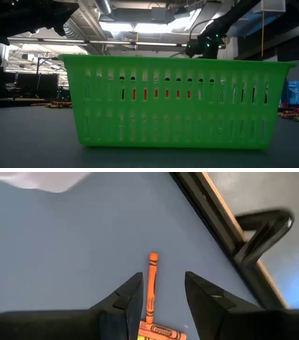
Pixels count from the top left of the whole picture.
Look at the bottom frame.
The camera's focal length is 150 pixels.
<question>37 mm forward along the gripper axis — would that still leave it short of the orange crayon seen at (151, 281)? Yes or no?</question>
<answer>Yes.</answer>
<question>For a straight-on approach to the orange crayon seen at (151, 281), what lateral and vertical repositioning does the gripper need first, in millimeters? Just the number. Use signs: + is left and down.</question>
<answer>(+8, +34)</answer>
